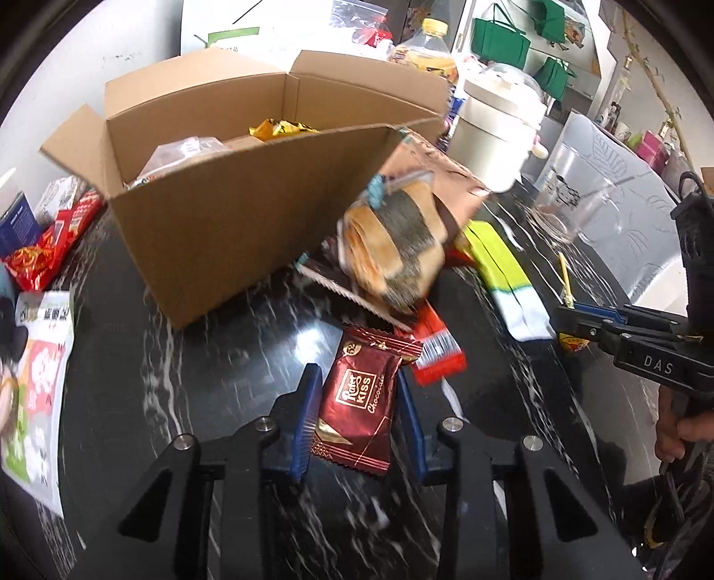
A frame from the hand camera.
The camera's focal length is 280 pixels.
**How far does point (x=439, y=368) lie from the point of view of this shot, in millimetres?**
~135 millimetres

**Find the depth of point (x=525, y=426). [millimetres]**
~127 millimetres

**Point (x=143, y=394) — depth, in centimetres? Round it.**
~10 centimetres

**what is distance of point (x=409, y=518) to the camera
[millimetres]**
~94 millimetres

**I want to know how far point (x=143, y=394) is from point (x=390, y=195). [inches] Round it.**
~6 inches

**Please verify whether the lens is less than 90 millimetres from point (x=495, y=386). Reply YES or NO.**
NO

